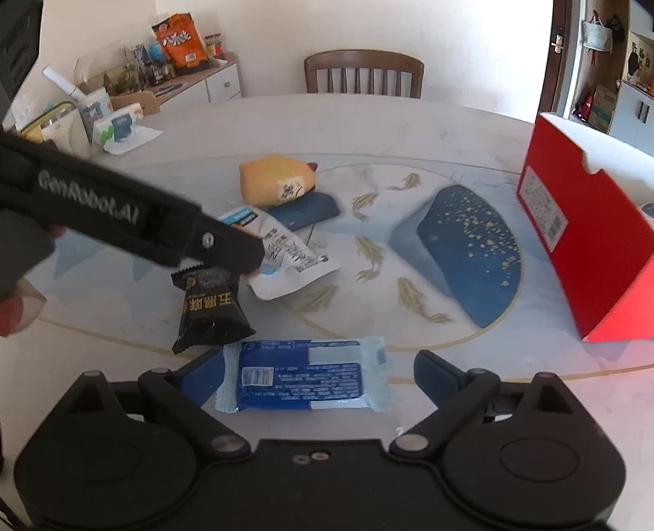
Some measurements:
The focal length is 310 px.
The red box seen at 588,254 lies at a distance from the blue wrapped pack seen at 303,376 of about 234 mm.
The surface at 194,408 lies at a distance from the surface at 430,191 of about 315 mm.
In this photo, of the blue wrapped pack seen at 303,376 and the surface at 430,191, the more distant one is the surface at 430,191.
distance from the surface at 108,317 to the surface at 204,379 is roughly 183 mm
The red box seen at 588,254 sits 184 mm from the camera.
